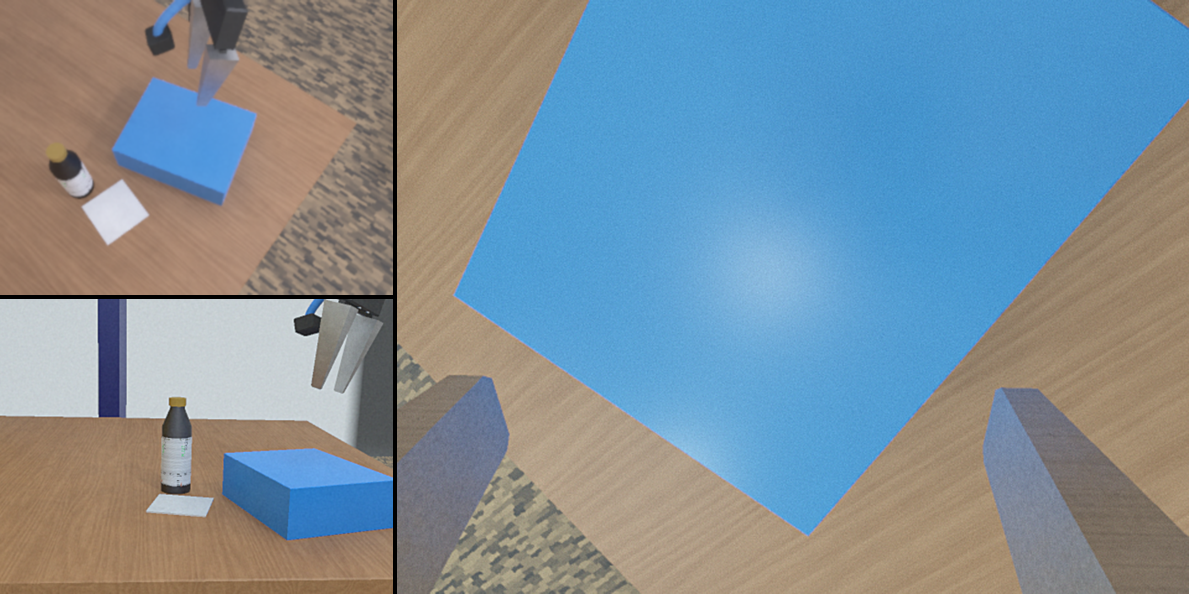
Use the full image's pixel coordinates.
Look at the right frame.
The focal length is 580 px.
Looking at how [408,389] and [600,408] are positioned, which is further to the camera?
[408,389]

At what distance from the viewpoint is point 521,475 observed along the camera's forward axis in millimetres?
1530

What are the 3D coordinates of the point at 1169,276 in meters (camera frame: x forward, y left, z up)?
(0.262, -0.171, 0.009)

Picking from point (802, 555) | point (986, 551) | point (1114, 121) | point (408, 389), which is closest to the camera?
point (1114, 121)

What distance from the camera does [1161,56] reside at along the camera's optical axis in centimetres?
17.5

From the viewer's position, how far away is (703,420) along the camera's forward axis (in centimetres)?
23.7

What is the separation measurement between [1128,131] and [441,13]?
307mm

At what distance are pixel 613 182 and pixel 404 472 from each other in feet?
0.511

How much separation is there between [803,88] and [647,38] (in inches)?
2.23

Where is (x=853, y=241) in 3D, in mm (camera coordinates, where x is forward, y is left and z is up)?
(206, -21, 20)

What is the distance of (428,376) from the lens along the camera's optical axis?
1487 millimetres

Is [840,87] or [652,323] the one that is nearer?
[840,87]

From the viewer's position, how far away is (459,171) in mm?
305

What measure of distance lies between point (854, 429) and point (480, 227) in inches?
9.01

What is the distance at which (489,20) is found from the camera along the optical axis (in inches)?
11.00

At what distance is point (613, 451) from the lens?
33.9cm

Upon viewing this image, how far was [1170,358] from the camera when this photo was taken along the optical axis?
272 mm

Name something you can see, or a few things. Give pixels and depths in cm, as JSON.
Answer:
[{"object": "box", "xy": [808, 208], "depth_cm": 20.5}]
